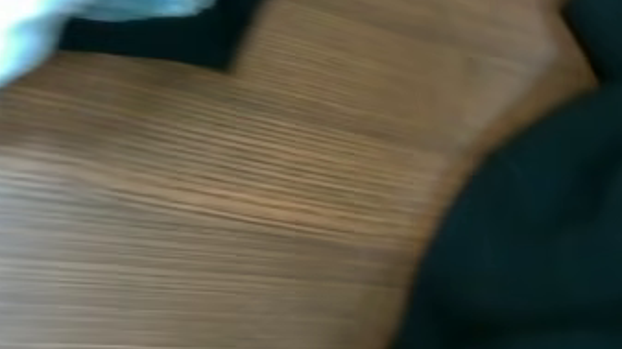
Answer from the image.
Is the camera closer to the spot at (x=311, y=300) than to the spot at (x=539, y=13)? yes
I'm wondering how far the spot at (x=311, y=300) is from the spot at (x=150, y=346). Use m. Straight line: 0.070 m.
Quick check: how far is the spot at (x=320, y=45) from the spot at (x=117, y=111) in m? About 0.092 m apart.
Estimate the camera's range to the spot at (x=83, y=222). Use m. The camera is 0.238 m from the spot at (x=83, y=222).
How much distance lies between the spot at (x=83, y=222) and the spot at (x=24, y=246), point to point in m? It's about 0.022 m.
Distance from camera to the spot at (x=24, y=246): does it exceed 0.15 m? yes
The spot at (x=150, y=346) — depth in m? Around 0.242 m.
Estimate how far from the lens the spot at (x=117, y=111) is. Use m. 0.246 m, roughly.
